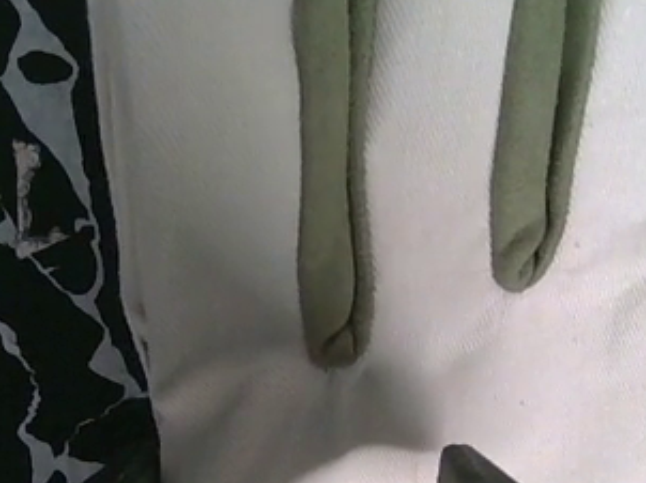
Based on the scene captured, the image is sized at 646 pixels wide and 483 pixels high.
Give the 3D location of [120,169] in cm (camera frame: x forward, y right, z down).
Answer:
(11.8, -2.8, -1.0)

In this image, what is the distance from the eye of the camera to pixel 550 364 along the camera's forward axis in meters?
0.158

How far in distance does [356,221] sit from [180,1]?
41 mm

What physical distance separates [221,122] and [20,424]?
0.200 ft

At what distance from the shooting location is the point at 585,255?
0.500 feet

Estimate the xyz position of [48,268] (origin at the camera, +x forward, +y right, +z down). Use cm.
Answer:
(13.1, -4.3, 0.4)

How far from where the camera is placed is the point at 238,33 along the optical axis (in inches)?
4.53

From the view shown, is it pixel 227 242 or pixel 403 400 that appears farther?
pixel 403 400

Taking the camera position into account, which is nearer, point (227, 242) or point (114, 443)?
point (227, 242)

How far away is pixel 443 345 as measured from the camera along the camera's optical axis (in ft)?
0.477

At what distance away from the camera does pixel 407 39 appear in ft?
0.408

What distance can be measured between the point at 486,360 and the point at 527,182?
0.107 feet

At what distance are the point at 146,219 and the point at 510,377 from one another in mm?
75

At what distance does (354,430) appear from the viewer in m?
0.142

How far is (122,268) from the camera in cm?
13.4

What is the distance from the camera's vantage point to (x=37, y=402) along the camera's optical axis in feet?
0.444

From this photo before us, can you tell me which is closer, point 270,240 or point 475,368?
point 270,240

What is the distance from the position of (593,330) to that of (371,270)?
51mm

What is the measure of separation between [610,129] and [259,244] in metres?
0.064

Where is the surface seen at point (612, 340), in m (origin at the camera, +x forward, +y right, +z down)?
(0.161, 0.056, 0.019)

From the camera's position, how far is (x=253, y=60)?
0.384ft
